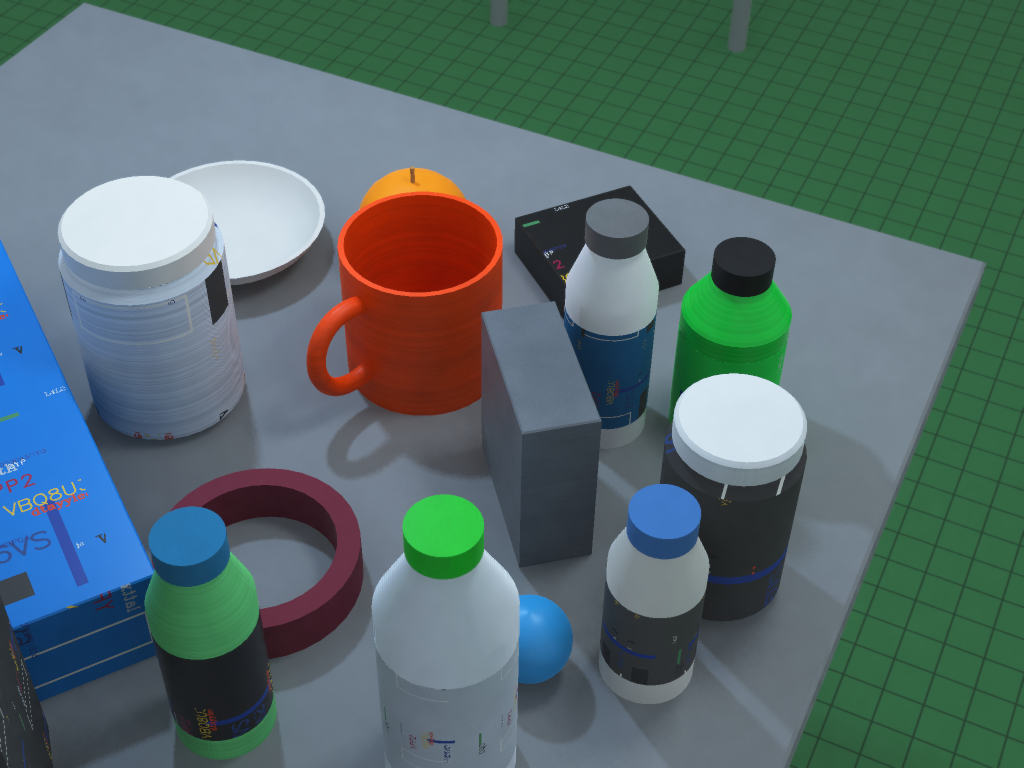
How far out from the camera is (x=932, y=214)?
208.3 cm

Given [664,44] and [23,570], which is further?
[664,44]

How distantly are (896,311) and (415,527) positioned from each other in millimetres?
424

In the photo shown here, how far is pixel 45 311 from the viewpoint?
0.87 metres

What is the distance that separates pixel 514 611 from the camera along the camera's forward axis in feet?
1.92

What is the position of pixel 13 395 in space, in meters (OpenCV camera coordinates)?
(-0.244, 0.006, 0.743)

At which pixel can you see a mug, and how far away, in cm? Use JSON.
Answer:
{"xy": [412, 330], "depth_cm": 77.0}

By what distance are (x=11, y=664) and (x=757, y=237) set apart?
1.700 ft

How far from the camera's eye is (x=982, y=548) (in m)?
1.66

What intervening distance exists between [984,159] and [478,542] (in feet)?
5.92

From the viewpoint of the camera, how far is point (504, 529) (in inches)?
29.85

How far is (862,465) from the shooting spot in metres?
0.79

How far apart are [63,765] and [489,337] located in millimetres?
270

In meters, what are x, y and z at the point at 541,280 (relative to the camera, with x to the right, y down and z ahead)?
(0.017, -0.060, 0.884)

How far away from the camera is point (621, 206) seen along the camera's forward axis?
2.380 ft

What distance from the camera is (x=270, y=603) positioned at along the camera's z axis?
28.50 inches

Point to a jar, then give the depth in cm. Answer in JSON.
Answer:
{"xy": [739, 483], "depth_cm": 64.8}

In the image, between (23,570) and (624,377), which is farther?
(624,377)

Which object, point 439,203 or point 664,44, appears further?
point 664,44
